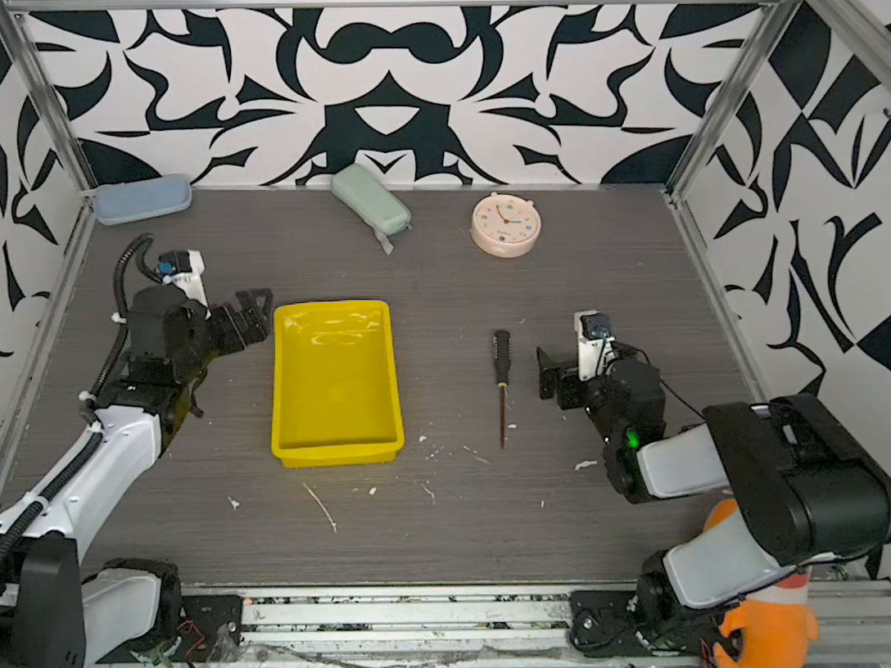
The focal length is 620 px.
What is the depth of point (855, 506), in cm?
46.1
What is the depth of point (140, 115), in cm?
114.9
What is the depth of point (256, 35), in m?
1.025
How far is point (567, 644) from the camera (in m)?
0.744
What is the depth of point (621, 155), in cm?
122.0
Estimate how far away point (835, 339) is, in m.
0.872
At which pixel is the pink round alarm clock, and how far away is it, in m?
(504, 225), 1.142 m
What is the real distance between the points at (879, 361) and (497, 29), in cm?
71.3
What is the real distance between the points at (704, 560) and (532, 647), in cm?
25.5
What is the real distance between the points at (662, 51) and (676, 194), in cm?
33.1
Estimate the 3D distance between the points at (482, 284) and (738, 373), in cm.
43.7
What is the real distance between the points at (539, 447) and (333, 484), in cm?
30.4
